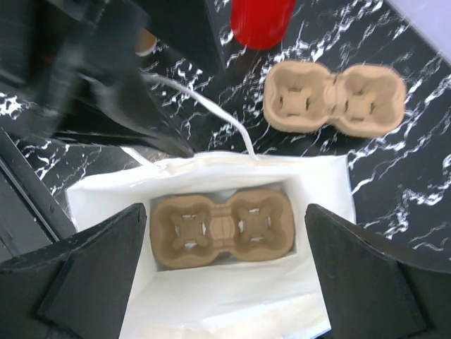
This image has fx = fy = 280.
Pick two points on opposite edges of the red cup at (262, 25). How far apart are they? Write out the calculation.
Real size ≈ 10.2 cm
Opposite edges: (230, 25), (287, 25)
Size in pixels = 287 − 230 = 57 px
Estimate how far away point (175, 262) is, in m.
0.410
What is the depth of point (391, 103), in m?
0.427
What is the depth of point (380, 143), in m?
0.484
